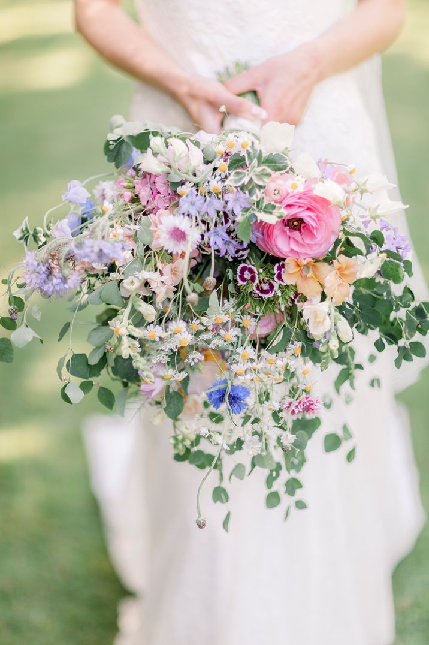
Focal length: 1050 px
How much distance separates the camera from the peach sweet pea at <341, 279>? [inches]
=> 35.8 inches
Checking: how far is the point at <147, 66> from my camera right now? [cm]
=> 119.1 centimeters
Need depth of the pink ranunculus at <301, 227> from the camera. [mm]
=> 890 millimeters
